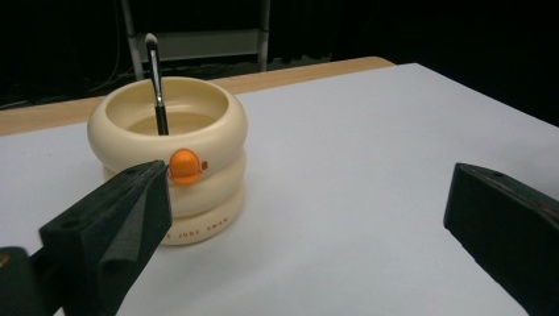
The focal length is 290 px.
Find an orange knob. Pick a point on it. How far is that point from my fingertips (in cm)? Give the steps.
Where the fingertips would meet: pixel (304, 177), depth ≈ 11.4 cm
Orange knob: pixel (185, 165), depth ≈ 16.2 cm
Ahead = object depth − fingertip depth = 16.2 − 11.4 = 4.8 cm
Right of the fingertips ≈ -6.3 cm
Down from the fingertips ≈ -0.4 cm
Distance = √(ahead² + right² + down²) = √(4.8² + (-6.3)² + (-0.4)²) = 7.9 cm
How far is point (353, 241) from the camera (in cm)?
24.0
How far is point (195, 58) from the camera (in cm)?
167.9
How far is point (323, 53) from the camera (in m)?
2.525
